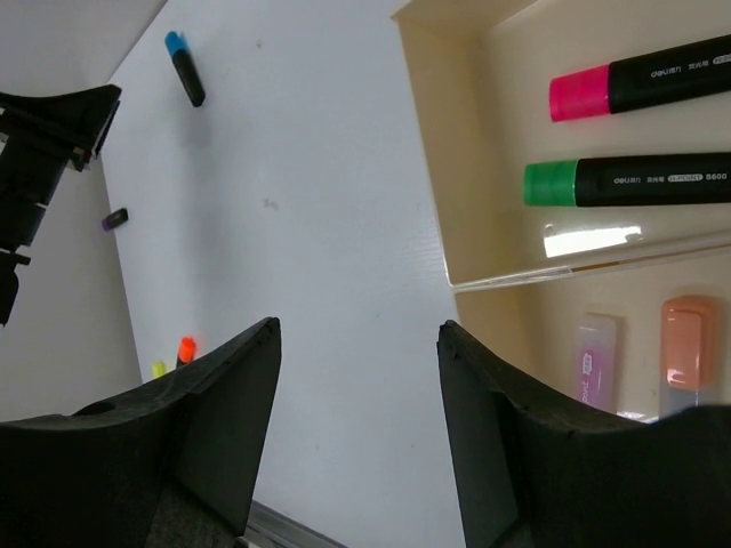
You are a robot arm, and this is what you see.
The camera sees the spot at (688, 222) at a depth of 9.1 in.
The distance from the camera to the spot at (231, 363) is 4.0 in.
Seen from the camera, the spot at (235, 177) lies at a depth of 21.2 in.
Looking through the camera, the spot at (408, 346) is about 15.1 in away.
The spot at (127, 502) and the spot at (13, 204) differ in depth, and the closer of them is the spot at (127, 502).
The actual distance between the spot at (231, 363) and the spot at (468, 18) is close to 10.3 in.
